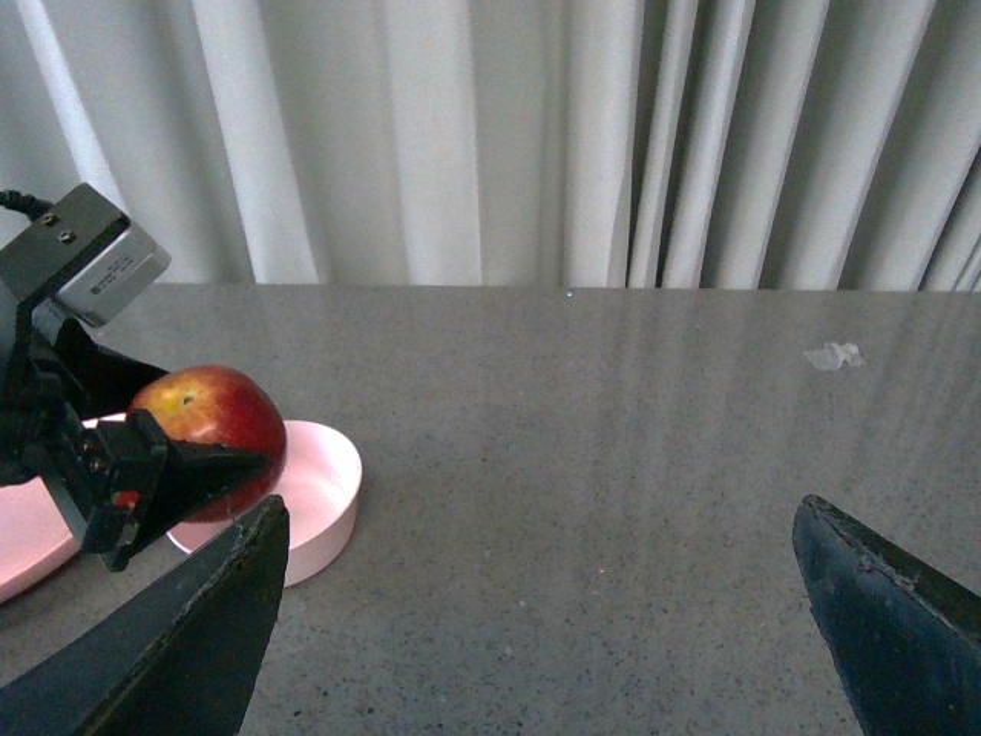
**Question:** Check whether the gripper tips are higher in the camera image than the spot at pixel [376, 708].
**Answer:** Yes.

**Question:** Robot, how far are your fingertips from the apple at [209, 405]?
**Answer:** The apple at [209, 405] lies roughly 23.4cm from the fingertips.

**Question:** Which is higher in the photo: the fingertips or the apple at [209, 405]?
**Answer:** In the photo, the apple at [209, 405] appears higher than the fingertips.

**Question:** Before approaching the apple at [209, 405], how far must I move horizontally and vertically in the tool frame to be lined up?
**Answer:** The alignment correction needed for the apple at [209, 405] in the gripper's own frame is 14.2cm left and 8.7cm down.

